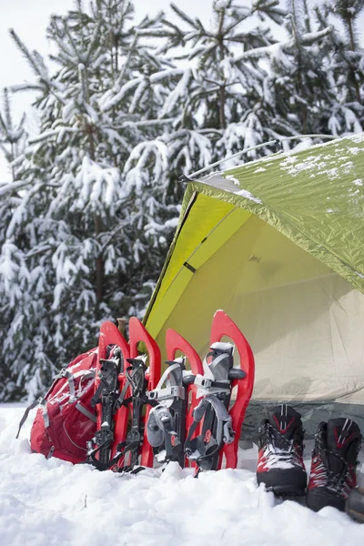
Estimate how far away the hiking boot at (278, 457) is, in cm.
200.8
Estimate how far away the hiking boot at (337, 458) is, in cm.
190.0
